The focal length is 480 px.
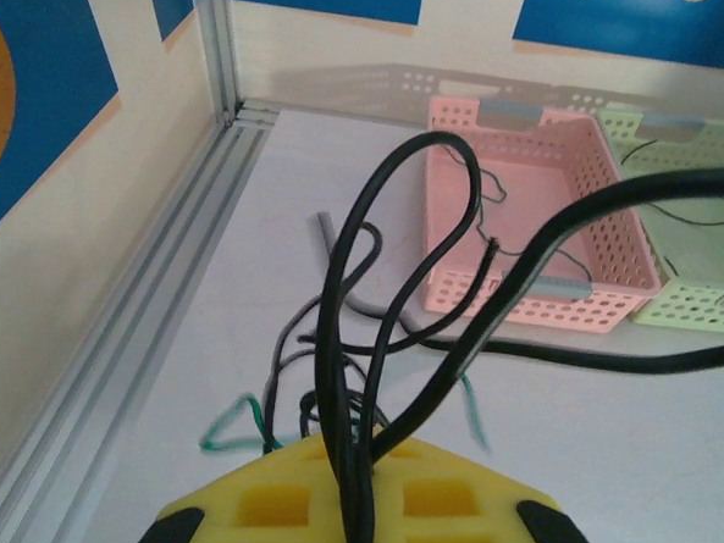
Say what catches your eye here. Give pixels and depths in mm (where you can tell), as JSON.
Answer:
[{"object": "blurred greenish strand", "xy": [233, 426]}, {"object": "pink basket", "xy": [536, 303], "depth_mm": 451}]

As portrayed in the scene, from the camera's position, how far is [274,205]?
1.874 feet

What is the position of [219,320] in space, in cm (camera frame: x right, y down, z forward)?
(-13.8, 4.7, 46.2)

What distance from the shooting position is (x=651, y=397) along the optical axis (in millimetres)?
445

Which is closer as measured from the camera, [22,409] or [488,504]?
[488,504]

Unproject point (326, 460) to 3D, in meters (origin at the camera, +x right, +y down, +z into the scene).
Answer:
(-0.006, 0.031, 0.077)

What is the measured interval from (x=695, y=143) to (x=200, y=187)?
643mm

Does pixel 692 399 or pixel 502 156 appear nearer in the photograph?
pixel 692 399

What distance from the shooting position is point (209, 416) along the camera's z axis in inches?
15.77

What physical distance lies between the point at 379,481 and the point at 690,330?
0.545m

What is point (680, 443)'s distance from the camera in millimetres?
418

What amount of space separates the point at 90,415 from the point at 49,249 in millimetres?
149

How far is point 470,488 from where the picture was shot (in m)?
0.069

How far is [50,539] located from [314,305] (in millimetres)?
280

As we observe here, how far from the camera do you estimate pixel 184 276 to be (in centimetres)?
50.5

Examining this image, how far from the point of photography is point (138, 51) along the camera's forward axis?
50.0 cm

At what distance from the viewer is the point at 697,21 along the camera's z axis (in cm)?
57.9
